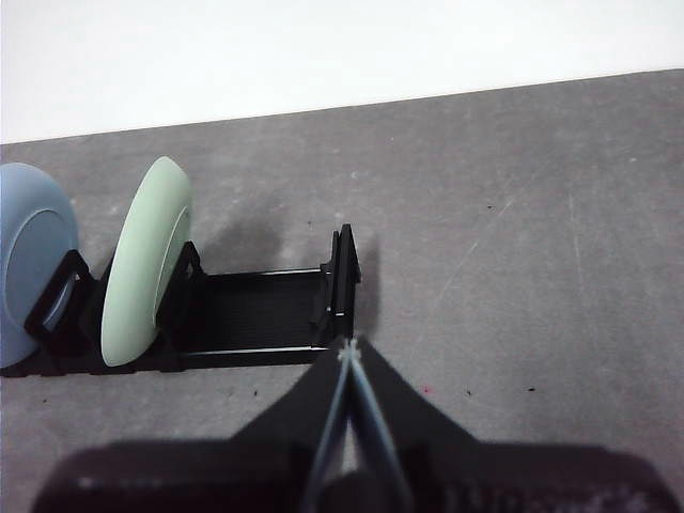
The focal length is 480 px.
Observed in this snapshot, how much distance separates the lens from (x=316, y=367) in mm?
107

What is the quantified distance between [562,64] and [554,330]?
0.505 metres

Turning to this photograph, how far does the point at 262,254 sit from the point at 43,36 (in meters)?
0.534

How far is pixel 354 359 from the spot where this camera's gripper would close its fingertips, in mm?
22

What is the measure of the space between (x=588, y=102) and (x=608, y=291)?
37.3 centimetres

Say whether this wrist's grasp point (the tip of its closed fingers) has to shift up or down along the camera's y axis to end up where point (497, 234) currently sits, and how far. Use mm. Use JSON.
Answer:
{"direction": "up", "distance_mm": 49}

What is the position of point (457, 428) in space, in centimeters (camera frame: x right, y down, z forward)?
(1.9, 3.0, 8.3)

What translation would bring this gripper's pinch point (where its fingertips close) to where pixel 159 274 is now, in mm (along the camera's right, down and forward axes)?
(-157, -10, 266)

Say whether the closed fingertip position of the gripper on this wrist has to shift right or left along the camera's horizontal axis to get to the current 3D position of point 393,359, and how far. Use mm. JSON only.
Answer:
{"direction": "right", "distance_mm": 42}

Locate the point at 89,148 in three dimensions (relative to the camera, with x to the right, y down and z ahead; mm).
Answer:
(-444, -182, 823)

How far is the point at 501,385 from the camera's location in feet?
1.400

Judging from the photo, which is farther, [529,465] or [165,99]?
[165,99]

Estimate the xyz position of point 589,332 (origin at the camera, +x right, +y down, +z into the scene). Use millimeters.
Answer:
(223, 73, 451)

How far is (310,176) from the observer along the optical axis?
685 mm

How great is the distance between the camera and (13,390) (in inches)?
19.37

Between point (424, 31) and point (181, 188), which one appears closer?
point (181, 188)

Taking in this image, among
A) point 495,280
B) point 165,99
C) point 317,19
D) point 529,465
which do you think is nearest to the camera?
point 529,465

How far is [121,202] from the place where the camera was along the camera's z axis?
2.290 feet

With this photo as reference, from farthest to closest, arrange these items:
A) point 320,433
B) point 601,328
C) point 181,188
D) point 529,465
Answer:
point 601,328 > point 181,188 > point 320,433 > point 529,465

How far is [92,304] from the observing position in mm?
454

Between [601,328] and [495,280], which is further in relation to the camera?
[495,280]

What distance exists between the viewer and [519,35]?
29.09 inches

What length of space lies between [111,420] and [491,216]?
1.503 feet

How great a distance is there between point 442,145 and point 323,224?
0.222 m

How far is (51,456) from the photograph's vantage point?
1.423 ft

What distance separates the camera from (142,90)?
31.95 inches

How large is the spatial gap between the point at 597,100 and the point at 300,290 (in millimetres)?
539
